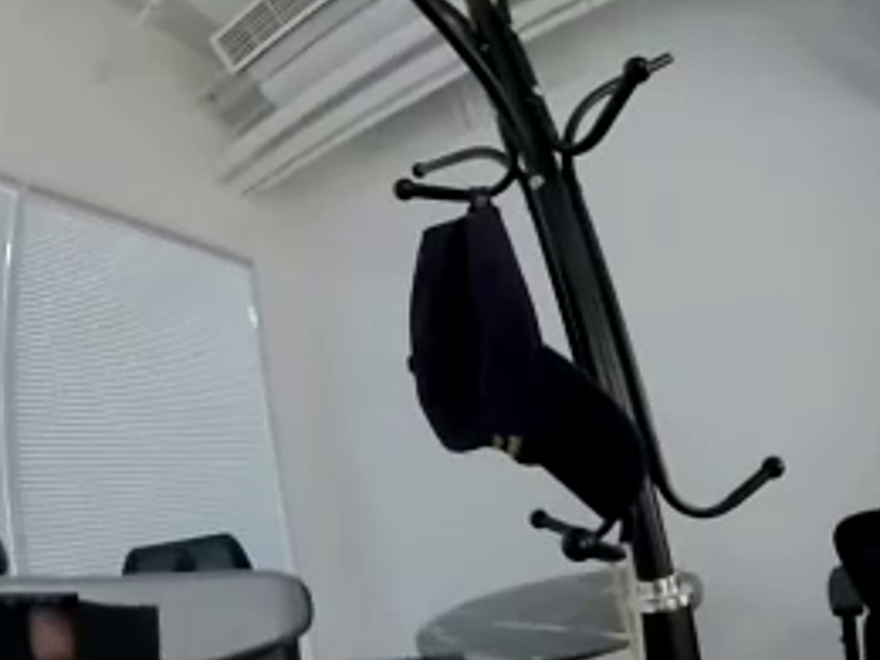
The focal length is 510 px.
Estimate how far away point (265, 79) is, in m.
1.951
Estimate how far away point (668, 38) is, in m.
1.700
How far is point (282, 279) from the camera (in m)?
2.536
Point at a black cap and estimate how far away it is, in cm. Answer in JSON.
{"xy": [492, 357], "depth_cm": 37.1}
